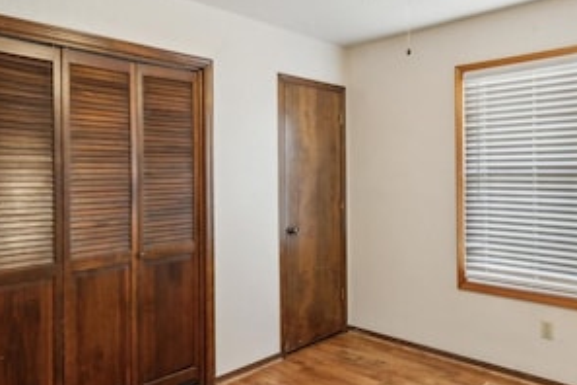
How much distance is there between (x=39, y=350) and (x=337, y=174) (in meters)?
2.39

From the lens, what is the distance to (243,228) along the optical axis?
3.44 m

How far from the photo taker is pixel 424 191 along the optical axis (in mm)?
3524

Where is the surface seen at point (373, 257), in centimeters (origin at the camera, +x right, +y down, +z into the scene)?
(78, 56, 393)

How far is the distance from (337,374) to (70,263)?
1.81 meters

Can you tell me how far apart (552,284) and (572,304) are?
0.17m

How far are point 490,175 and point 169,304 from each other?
7.55 feet

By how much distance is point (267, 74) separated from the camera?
356 centimetres

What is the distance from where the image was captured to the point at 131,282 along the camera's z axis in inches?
117

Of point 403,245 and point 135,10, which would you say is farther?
point 403,245

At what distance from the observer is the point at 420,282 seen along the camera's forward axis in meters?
3.57

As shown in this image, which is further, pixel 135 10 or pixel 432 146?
pixel 432 146

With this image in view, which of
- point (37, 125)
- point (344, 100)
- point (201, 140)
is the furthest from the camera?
point (344, 100)

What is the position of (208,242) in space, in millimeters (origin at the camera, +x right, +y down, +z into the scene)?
(-471, 325, 3226)

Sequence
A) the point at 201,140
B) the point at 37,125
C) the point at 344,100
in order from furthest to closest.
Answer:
the point at 344,100
the point at 201,140
the point at 37,125

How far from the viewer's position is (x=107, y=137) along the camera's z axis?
285 cm

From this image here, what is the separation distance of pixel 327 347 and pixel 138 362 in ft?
4.84

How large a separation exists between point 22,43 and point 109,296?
4.56 feet

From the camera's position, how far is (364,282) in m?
4.02

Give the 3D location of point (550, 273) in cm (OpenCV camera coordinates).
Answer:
(174, 53, 278)

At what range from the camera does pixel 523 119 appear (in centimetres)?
289

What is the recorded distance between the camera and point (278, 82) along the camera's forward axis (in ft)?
11.9

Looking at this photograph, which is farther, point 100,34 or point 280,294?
point 280,294
